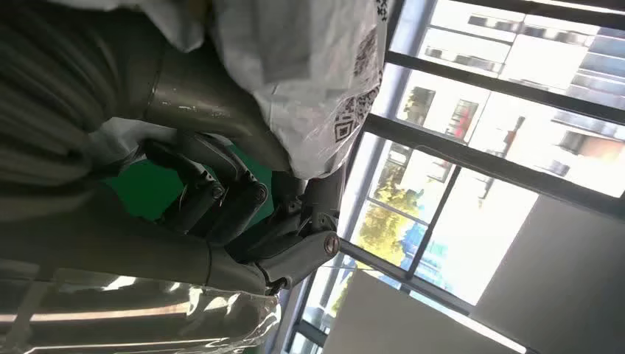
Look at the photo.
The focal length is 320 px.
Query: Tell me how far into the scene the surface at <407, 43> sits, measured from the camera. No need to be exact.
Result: Approximately 241 centimetres.
